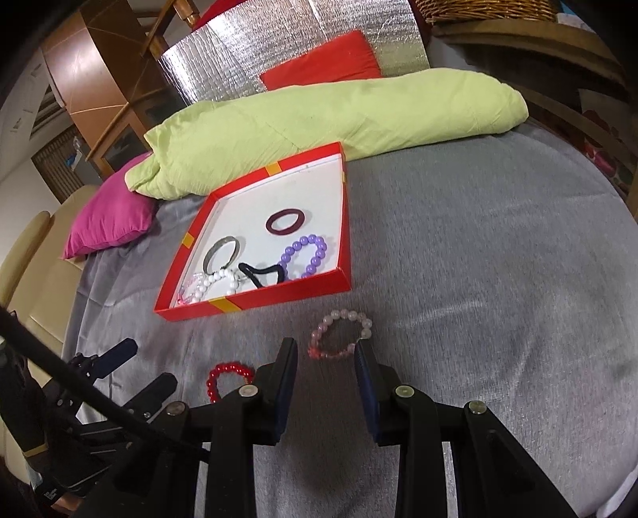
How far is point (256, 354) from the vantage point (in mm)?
206

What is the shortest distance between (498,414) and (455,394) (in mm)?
35

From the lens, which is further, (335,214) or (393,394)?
(335,214)

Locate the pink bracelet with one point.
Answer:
(341,332)

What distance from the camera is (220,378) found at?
20.4 centimetres

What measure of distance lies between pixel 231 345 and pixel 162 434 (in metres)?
0.177

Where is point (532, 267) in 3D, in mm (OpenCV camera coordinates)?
(182, -11, 155)

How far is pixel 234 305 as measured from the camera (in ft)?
0.782

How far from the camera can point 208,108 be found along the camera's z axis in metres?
0.464

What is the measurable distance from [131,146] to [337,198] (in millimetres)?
1046

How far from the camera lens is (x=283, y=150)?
1.204 feet

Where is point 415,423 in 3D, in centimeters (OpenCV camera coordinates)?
(2.8, 4.4, 6.2)

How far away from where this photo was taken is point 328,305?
21.1 cm

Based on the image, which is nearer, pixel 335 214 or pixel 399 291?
pixel 399 291

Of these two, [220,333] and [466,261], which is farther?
[220,333]

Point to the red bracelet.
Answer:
(227,375)

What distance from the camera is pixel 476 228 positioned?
20.2cm

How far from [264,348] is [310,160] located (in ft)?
1.011

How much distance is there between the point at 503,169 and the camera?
23.4 cm
